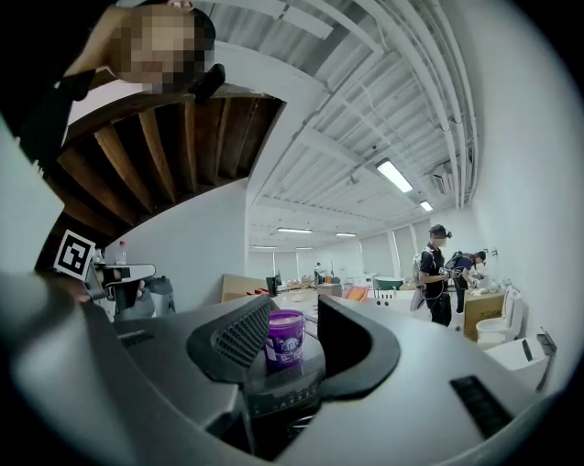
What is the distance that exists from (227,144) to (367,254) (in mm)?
5577

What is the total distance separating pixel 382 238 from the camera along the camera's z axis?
462.7cm

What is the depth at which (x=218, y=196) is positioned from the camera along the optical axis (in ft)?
5.50

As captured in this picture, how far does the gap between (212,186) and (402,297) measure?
4.08 m

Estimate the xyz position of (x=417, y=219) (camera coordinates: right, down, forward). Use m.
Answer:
(4.306, -0.449, 3.783)

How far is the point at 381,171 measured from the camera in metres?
1.50

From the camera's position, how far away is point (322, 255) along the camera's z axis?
5894mm

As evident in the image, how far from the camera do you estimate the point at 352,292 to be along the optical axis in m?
3.15

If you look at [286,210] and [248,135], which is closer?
[248,135]

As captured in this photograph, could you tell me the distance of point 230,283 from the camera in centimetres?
147.3

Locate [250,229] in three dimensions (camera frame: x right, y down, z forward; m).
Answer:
(-1.327, -0.116, 4.349)

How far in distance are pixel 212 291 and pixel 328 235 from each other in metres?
4.24

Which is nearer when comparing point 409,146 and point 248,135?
point 248,135

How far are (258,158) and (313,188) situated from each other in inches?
54.16

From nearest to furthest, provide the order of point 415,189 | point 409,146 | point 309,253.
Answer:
1. point 409,146
2. point 415,189
3. point 309,253

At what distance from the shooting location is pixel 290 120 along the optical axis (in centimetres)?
98.7

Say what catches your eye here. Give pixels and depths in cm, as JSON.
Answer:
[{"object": "tub", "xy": [285, 337], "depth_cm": 36.2}]

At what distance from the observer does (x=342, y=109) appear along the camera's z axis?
1063 millimetres
